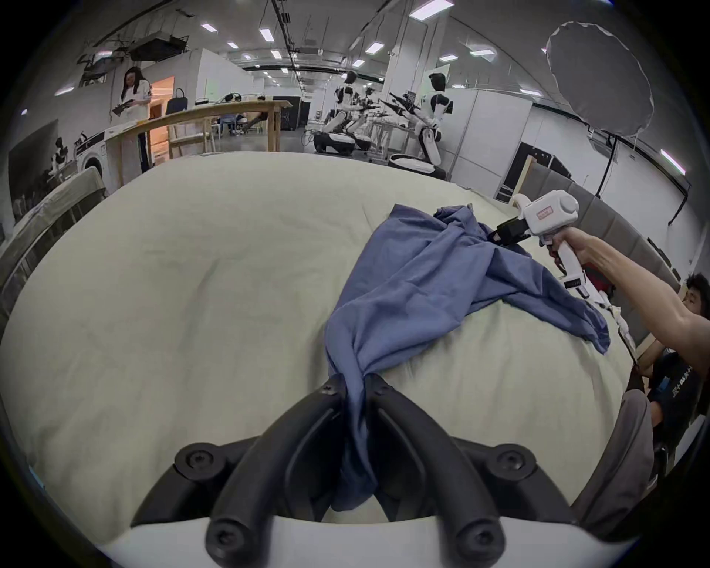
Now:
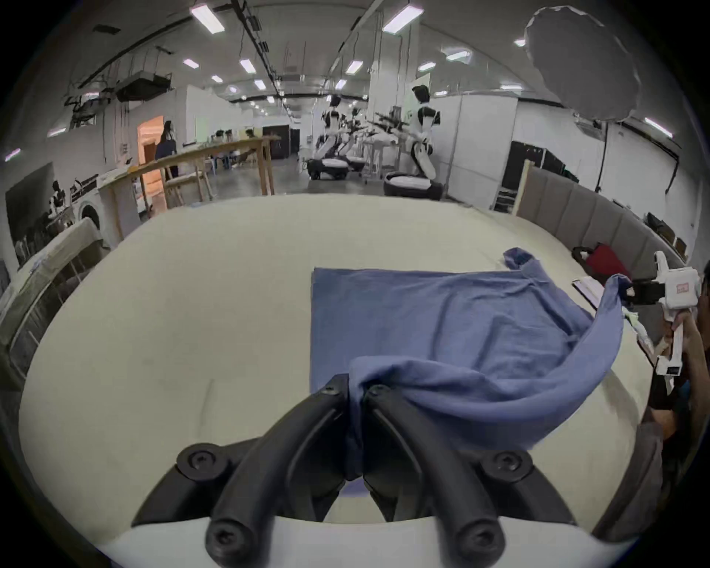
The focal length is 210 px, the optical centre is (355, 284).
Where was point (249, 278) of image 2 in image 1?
[263, 198]
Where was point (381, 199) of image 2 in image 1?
[385, 167]
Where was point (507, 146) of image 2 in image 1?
[515, 147]
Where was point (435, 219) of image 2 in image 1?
[434, 188]
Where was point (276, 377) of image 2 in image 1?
[283, 256]
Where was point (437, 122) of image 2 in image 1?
[449, 111]
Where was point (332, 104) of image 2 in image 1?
[347, 81]
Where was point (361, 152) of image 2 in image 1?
[370, 132]
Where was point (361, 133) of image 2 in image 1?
[372, 112]
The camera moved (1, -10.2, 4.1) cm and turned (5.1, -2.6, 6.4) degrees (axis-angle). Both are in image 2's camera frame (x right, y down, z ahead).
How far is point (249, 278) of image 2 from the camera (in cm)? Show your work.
In image 1: (263, 198)
Lens distortion: too large to triangulate
Estimated depth ≈ 33.6 cm
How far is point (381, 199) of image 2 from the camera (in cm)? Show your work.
In image 1: (385, 167)
Lens distortion: too large to triangulate
Estimated depth ≈ 83.9 cm
